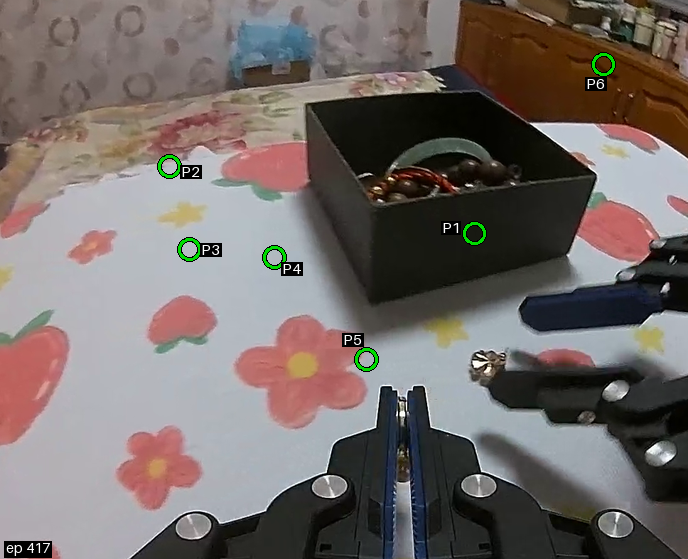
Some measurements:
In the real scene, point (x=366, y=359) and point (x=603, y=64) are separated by 1608 mm, point to point.
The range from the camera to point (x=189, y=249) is 246 mm.
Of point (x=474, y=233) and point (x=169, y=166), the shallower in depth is point (x=474, y=233).
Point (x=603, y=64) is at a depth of 1236 mm.
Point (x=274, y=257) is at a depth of 239 mm.
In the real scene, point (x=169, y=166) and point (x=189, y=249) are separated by 119 mm, point to point.
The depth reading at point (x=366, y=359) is 188 mm.
